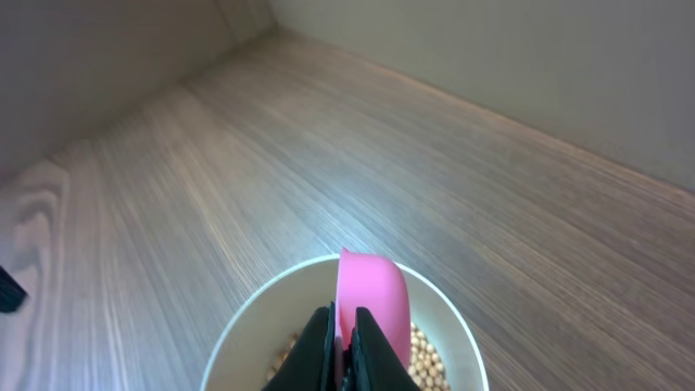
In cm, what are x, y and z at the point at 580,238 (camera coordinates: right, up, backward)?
(21.5, -4.0, -31.7)

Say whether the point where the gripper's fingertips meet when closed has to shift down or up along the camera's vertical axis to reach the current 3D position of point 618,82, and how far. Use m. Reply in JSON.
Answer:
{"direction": "up", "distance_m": 0.135}

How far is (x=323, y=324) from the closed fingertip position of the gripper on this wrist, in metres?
0.02

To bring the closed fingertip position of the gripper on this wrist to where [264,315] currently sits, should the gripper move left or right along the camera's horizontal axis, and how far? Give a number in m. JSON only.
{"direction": "left", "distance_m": 0.057}

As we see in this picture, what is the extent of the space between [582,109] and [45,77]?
87.4cm

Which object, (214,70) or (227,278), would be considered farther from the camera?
(214,70)

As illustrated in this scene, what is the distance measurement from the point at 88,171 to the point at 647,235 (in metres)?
0.81

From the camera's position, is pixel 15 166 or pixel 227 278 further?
pixel 15 166

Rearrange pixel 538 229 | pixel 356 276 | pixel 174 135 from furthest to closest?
pixel 174 135
pixel 538 229
pixel 356 276

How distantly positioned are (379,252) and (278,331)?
0.458ft

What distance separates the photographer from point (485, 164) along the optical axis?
402mm

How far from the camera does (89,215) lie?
54.8 centimetres

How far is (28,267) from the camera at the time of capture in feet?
1.66

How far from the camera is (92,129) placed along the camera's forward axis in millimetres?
746

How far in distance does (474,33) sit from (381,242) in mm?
263

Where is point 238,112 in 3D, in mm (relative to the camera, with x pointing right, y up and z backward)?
(-188, 147, -628)

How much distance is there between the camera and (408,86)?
21.29 inches

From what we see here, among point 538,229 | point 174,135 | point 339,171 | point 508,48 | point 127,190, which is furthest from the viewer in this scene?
point 174,135

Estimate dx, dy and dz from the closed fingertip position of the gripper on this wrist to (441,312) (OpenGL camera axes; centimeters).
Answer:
(6.0, -3.7, -12.2)

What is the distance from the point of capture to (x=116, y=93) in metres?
0.74

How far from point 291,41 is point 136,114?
36.5 centimetres

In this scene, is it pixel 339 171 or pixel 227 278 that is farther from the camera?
pixel 339 171

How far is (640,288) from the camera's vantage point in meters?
0.28

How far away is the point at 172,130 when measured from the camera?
65.2 cm

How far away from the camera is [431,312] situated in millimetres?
227

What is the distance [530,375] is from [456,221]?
0.496 ft

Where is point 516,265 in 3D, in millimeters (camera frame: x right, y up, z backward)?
(156, -64, -317)
